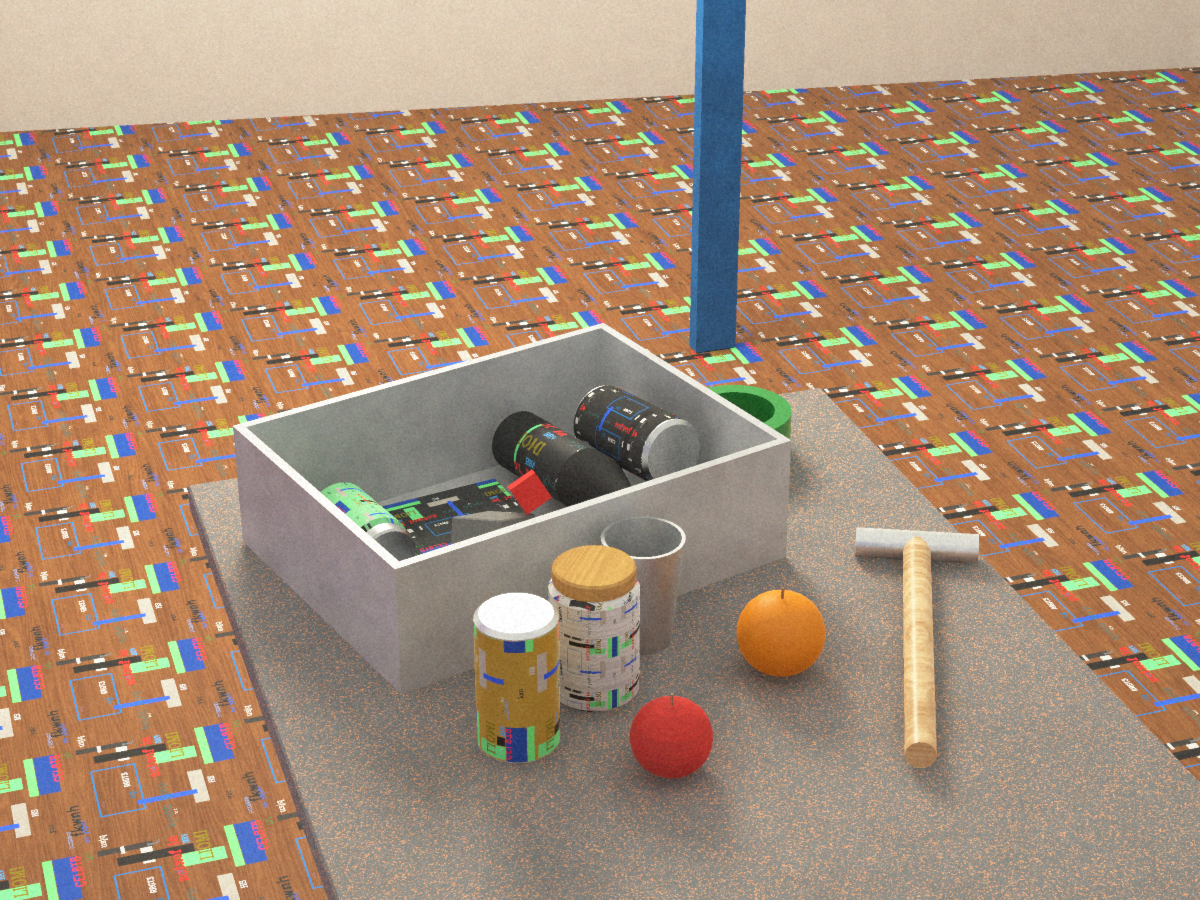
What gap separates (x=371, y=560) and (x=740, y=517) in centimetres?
35.2

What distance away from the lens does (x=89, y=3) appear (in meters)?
4.96

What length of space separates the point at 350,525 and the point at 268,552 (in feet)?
0.63

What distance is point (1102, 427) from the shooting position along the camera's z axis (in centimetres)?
375.3

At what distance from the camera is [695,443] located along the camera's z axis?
6.669ft

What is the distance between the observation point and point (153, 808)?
2.82 m

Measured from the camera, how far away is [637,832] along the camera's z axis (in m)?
1.66

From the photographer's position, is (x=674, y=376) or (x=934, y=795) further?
(x=674, y=376)

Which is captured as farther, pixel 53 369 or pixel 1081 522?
pixel 53 369

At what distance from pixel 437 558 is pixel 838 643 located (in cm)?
35.9

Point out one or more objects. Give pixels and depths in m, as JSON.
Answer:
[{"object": "cube", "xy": [529, 492], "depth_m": 1.973}, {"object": "hammer", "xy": [918, 621], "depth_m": 1.873}]

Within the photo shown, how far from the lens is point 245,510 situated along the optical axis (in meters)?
2.02

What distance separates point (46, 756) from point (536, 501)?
121.3 centimetres

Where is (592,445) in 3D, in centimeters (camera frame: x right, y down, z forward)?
(-0.7, -0.4, 207.9)

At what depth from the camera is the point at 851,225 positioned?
14.946 feet

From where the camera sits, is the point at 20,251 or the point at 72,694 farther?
the point at 20,251

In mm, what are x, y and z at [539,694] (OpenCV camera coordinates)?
(-47, 189, 1706)

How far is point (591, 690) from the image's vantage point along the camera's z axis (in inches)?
70.14
